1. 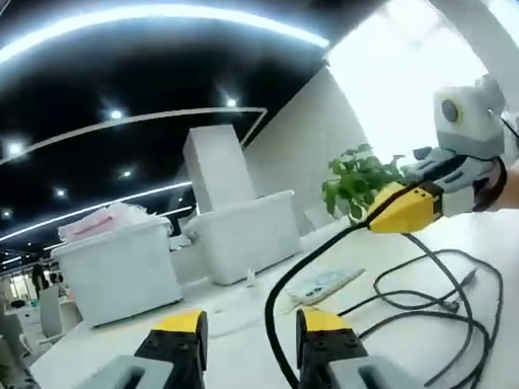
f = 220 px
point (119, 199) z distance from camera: 4.47m
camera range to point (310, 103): 3.02m
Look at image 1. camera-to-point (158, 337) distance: 0.07m
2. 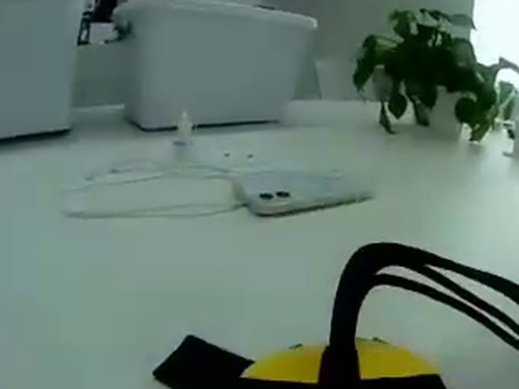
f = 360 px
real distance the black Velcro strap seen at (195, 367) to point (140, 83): 0.56m
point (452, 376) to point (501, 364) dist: 0.03m
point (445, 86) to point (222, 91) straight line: 0.51m
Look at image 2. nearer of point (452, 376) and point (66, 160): point (452, 376)
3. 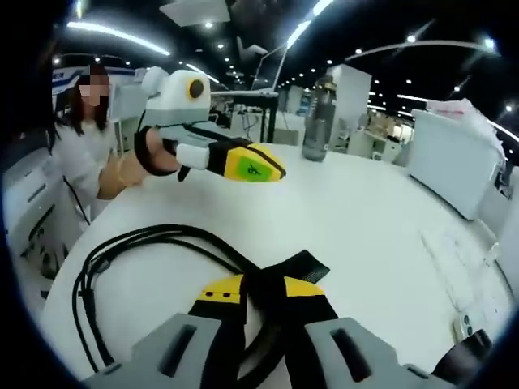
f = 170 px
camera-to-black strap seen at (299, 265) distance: 0.14m
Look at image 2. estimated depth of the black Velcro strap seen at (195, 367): 0.16m
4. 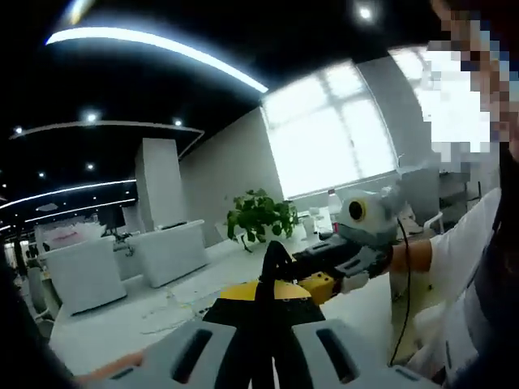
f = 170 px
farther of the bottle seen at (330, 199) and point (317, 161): point (317, 161)
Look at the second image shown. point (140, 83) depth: 0.61m
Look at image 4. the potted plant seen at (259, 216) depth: 0.91m
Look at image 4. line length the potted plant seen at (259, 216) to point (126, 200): 5.54m
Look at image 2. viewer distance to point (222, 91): 0.68m
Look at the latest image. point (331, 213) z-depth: 0.68m
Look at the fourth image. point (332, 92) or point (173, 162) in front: point (332, 92)
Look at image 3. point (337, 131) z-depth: 4.12m
